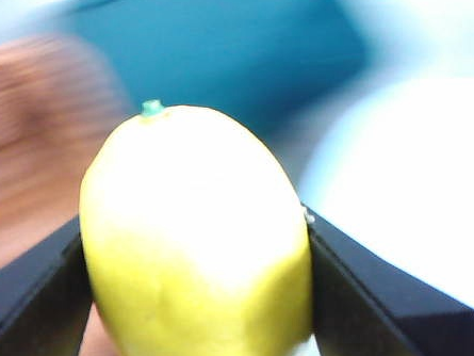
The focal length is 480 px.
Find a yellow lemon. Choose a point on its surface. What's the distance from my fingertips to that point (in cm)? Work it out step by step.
Where the fingertips would meet: at (197, 219), depth ~ 13.3 cm
Yellow lemon: at (197, 249), depth ~ 8.7 cm
Forward = object depth - fingertip depth = 8.7 - 13.3 = -4.6 cm
Right of the fingertips ~ 0.0 cm
Down from the fingertips ~ -0.4 cm
Straight-line distance = sqrt(forward**2 + right**2 + down**2) = sqrt((-4.6)**2 + 0.0**2 + (-0.4)**2) = 4.6 cm
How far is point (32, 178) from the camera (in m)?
0.298
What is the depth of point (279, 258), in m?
0.094
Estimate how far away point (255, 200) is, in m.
0.094
